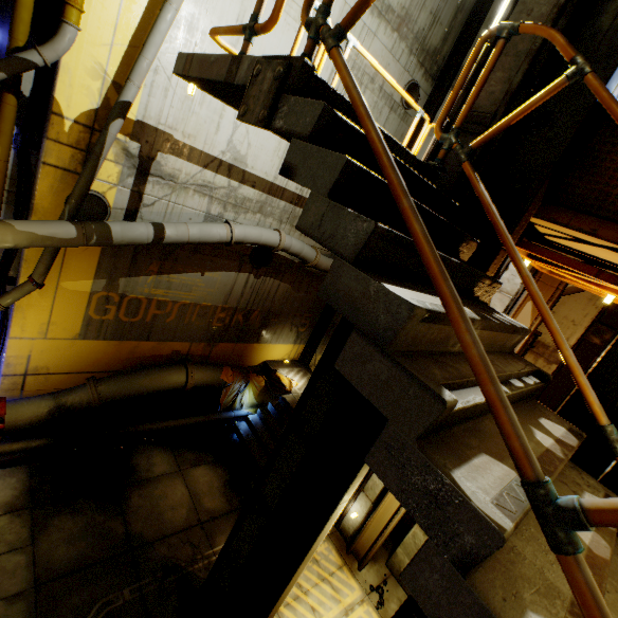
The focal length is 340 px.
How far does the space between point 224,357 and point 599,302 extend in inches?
421

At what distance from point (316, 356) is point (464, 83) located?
38.0 feet

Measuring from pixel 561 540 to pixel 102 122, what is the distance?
28.4ft

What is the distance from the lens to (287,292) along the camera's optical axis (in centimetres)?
1207

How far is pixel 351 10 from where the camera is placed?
205cm

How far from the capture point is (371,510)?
860 centimetres

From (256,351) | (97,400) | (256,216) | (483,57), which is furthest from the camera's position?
(256,351)

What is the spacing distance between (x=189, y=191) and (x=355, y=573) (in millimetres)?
10245

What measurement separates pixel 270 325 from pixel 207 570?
7.20 m

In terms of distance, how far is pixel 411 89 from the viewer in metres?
10.5

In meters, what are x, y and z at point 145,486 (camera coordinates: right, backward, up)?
(-3.87, -8.13, -4.19)

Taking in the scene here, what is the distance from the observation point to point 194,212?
8650 millimetres

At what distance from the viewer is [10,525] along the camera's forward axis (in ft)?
21.0

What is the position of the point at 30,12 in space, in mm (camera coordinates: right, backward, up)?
(-4555, -5463, 4856)

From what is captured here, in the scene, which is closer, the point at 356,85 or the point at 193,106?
the point at 356,85

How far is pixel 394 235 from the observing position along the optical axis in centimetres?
175

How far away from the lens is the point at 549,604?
128 cm

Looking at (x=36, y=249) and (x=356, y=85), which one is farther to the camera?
(x=36, y=249)

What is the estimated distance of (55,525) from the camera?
6699 mm

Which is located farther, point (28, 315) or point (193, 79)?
point (28, 315)

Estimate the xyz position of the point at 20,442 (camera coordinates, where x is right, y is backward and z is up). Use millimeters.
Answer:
(-6276, -7471, -2902)

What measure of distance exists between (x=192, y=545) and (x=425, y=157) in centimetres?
865

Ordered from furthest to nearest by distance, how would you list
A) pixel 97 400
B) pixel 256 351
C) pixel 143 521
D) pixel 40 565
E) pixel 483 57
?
pixel 256 351
pixel 97 400
pixel 143 521
pixel 40 565
pixel 483 57
